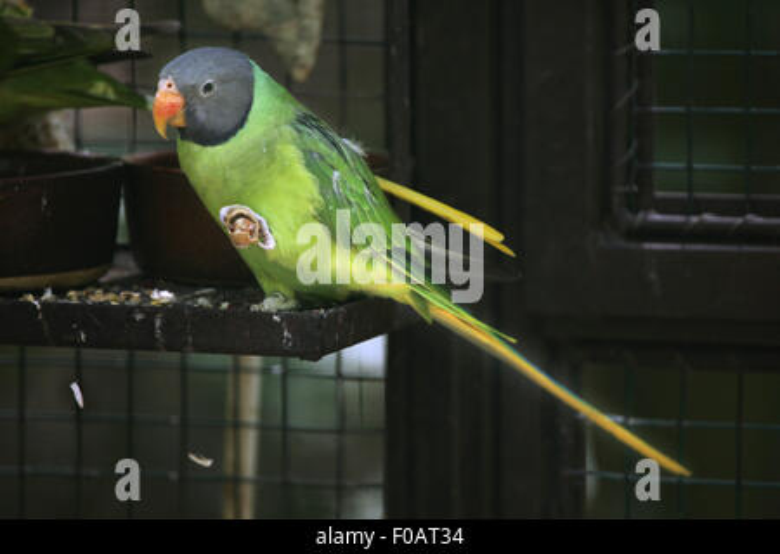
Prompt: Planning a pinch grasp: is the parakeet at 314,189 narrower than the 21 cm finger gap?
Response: yes

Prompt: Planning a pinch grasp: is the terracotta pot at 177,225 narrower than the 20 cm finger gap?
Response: yes

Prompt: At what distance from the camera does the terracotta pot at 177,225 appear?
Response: 1.069 m from the camera.

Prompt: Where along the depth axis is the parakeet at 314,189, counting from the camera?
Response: About 0.995 m from the camera.

